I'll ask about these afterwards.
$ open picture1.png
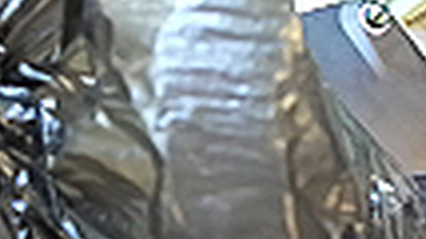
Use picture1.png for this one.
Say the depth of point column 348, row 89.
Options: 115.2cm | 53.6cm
53.6cm

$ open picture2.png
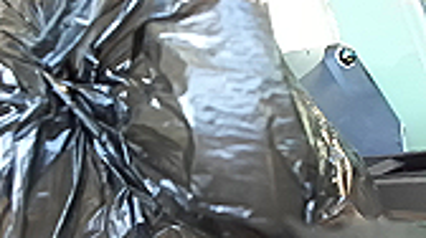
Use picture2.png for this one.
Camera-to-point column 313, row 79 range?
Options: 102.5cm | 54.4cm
54.4cm

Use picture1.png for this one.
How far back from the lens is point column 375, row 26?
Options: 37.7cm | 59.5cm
59.5cm

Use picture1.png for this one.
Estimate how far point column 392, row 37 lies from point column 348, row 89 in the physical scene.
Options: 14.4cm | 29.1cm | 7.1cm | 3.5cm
14.4cm

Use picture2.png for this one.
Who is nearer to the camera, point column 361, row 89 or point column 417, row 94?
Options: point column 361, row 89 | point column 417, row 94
point column 361, row 89

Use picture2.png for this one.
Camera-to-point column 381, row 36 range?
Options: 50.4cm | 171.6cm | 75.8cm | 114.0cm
75.8cm

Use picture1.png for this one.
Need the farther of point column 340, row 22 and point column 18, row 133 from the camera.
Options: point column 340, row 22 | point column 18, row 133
point column 340, row 22

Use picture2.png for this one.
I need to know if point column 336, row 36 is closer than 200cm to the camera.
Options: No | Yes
Yes

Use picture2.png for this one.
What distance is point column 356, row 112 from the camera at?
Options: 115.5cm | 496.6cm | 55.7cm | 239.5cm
55.7cm

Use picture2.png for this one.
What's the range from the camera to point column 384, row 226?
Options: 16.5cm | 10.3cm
10.3cm

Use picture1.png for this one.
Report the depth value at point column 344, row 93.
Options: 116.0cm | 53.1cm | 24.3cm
53.1cm

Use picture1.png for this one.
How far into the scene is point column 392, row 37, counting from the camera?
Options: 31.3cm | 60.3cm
60.3cm

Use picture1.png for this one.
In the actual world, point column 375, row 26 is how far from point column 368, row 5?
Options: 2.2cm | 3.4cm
3.4cm

